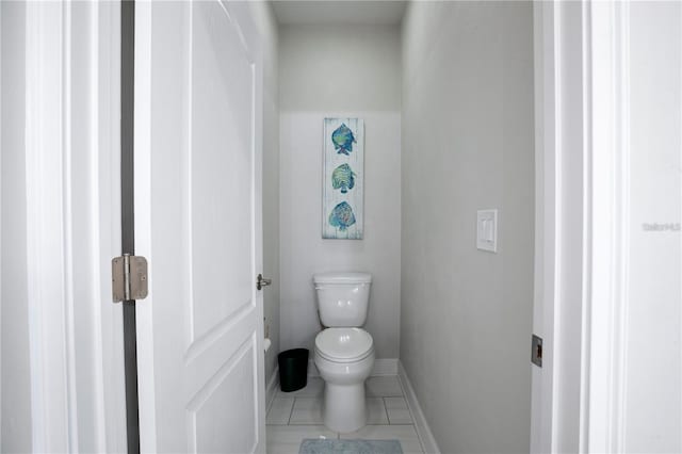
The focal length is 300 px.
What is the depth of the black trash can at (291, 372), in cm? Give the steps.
Endpoints: (293, 348), (293, 391)
Physical size: about 29.7 cm
Apparent size = 391 - 348 = 43 px
Distance from the camera = focal length * physical size / apparent size = 300 * 29.7 / 43 = 207.2 cm
